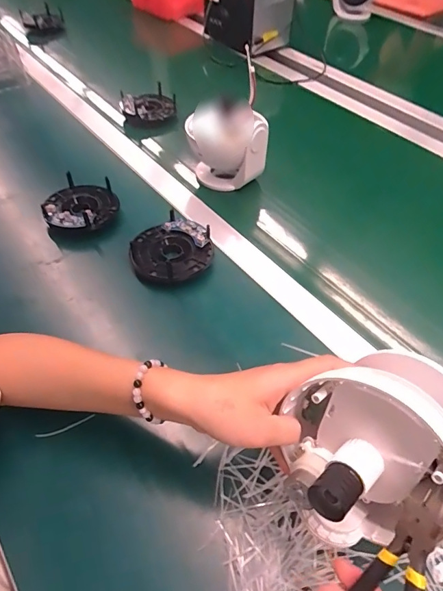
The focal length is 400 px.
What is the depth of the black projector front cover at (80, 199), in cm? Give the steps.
Opposite edges: (40, 205), (120, 205)
Real size ≈ 10.7 cm
Apparent size = 120 - 40 = 80 px
Distance = focal length × real size / apparent size = 400 × 10.7 / 80 = 53.5 cm
